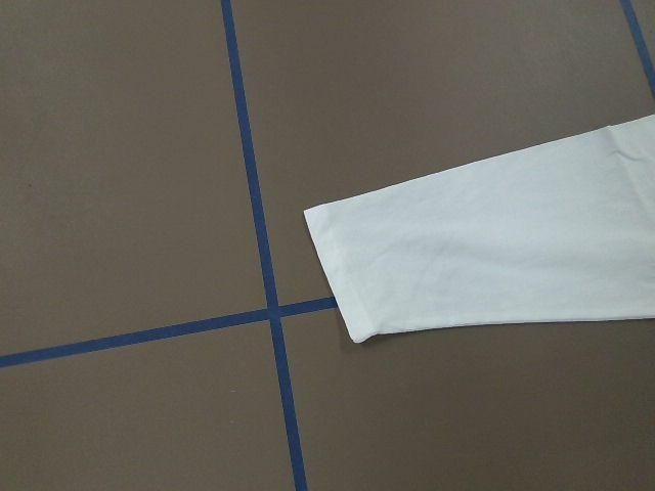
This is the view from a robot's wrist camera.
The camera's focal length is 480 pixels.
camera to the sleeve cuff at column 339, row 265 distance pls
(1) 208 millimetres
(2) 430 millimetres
2
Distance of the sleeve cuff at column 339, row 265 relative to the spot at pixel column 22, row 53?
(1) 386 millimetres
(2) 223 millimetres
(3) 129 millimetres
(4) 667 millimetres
1
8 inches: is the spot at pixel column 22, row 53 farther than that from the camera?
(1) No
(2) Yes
2
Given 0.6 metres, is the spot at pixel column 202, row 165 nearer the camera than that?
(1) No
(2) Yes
2
